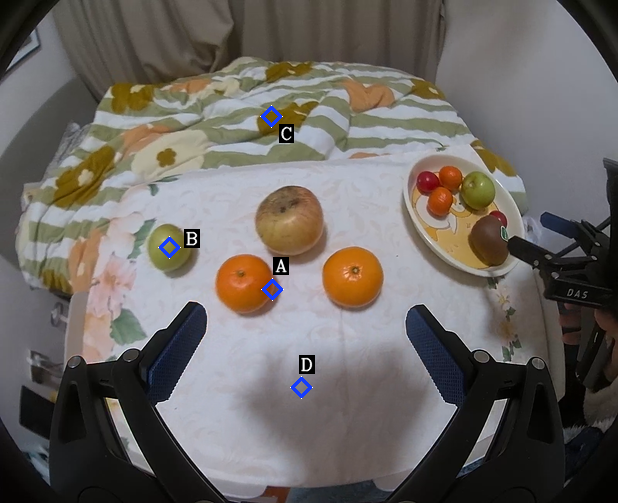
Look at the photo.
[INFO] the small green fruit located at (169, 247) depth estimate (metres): 0.228
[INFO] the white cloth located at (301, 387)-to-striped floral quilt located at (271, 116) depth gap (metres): 0.460
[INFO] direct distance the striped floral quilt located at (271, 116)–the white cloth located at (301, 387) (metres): 0.695
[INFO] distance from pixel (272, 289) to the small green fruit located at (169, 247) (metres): 0.123
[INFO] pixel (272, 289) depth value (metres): 0.225
